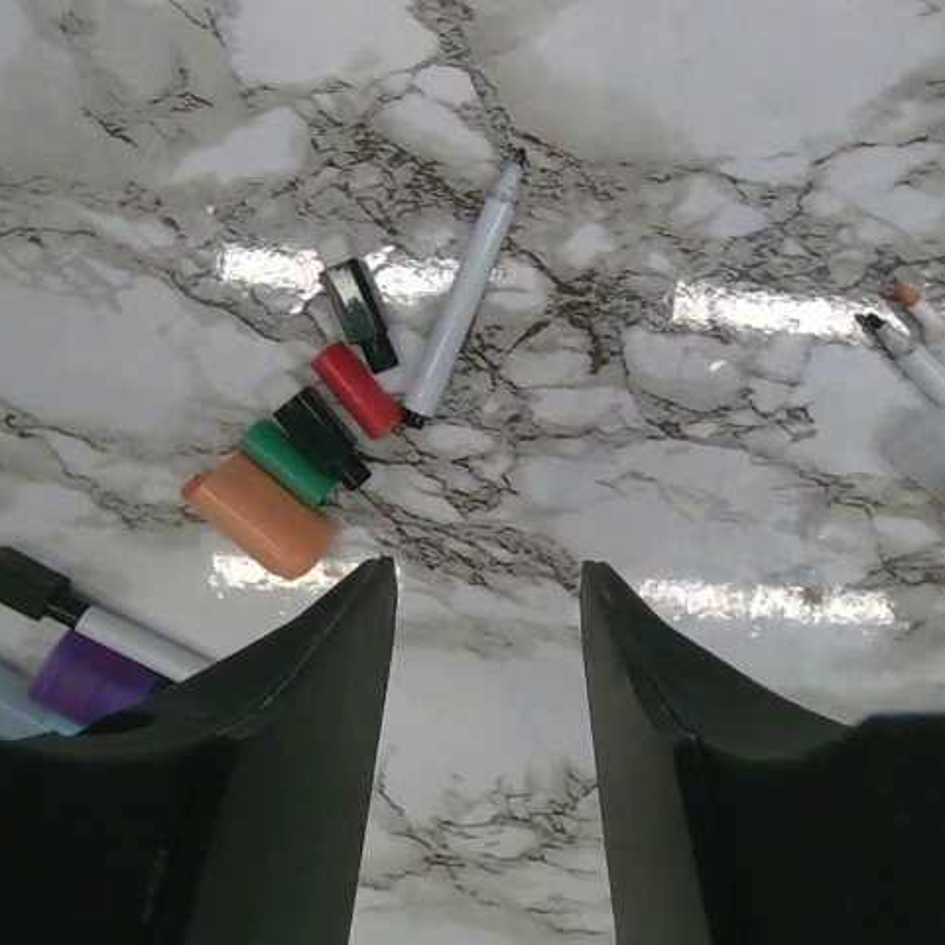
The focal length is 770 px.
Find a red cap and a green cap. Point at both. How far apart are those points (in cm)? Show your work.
Red cap: pixel (355, 388), depth ≈ 23.0 cm
Green cap: pixel (290, 463), depth ≈ 23.4 cm
Gap in the image plane ≈ 3.0 cm
Depth gap = 23.4 - 23.0 = 0.4 cm
Total distance = √(gap in the image plane² + depth gap²) = √(3.0² + 0.4²) = 3.0 cm
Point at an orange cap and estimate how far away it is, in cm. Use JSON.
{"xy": [260, 516], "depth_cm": 22.8}
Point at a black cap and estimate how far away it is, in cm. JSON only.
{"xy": [355, 312], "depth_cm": 22.3}
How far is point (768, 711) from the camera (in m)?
0.077
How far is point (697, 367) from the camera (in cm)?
24.4
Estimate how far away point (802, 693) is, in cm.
26.9
